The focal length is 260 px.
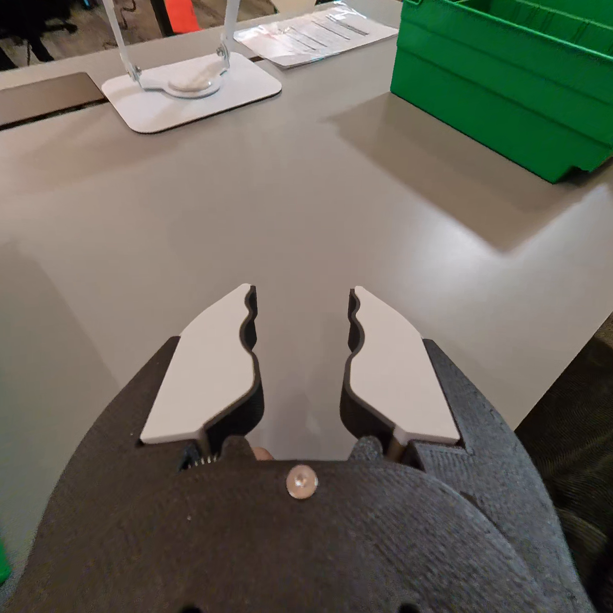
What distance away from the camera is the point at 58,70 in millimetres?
401

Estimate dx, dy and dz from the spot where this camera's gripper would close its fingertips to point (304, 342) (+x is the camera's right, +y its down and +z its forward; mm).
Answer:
(0, 37, 54)

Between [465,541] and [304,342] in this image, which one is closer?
[465,541]

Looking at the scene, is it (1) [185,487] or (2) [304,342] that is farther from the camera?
(2) [304,342]

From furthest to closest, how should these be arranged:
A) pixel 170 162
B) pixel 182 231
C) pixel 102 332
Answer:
pixel 170 162 > pixel 182 231 > pixel 102 332

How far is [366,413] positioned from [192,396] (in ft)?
0.155

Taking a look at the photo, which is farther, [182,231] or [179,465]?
[182,231]

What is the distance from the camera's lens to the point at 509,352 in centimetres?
19.8

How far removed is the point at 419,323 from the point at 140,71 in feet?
1.618

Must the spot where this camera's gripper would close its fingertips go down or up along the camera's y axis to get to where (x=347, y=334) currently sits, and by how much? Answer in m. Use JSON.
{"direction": "down", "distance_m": 0.031}

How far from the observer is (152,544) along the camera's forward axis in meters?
0.042

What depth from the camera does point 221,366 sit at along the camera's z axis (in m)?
0.080

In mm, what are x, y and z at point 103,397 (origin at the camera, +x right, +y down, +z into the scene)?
(-139, 62, 176)

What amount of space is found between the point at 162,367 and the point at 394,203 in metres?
0.272

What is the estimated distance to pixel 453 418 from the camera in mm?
65

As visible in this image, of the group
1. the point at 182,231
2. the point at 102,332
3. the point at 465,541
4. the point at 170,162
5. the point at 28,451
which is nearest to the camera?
the point at 465,541

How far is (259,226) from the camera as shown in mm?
255

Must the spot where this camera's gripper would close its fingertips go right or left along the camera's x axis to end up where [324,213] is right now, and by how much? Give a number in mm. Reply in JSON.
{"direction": "right", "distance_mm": 20}

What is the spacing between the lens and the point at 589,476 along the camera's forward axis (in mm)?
188

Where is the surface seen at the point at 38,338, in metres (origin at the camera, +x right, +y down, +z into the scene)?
(-0.203, 0.024, 0.194)

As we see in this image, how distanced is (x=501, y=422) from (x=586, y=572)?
0.197m

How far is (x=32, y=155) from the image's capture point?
11.80 inches

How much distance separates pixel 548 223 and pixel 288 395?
314mm

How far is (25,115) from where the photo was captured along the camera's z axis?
33.9 centimetres

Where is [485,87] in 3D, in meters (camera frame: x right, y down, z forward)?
(0.201, -0.246, 0.289)

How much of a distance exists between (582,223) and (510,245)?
0.092 m

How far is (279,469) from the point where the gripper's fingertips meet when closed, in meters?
0.102
